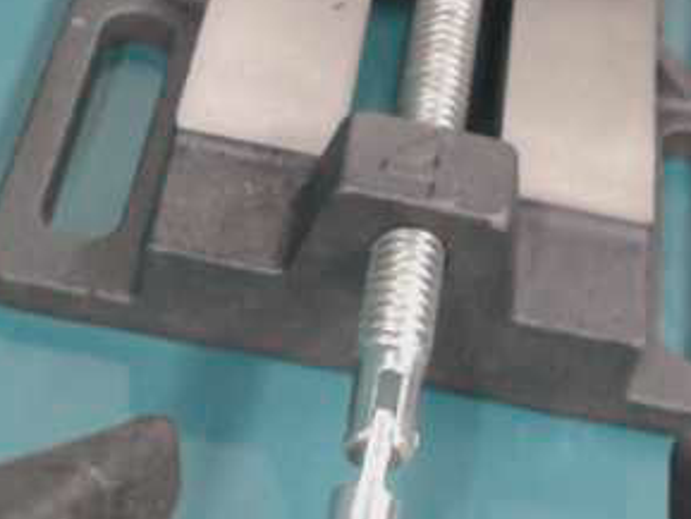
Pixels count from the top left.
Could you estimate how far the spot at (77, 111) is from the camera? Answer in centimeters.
33.5 cm.

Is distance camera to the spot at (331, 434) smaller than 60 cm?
Yes.

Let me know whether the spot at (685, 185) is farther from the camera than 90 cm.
No.

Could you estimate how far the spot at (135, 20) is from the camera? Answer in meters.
0.355 m.

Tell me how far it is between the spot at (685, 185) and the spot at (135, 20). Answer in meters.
0.135 m.

